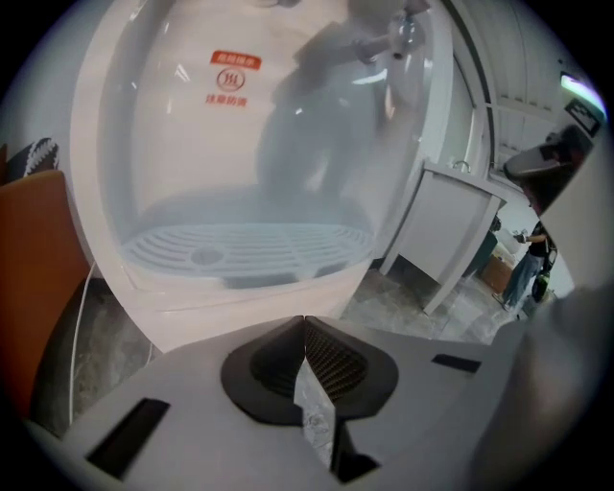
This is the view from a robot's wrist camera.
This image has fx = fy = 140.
**Question:** Which is further off, point (407, 259) or point (393, 311)?
**Answer:** Point (407, 259) is further.

**Question:** Which object, point (393, 283) or point (301, 355), has more distance to the camera?
**Answer:** Point (393, 283) is the farther one.

**Question:** What distance separates point (413, 310) from the camera?
**Answer:** About 689 mm from the camera.

**Question:** Which has the larger distance to the camera, point (408, 230) or point (311, 378)?
**Answer:** Point (408, 230) sits farther back.

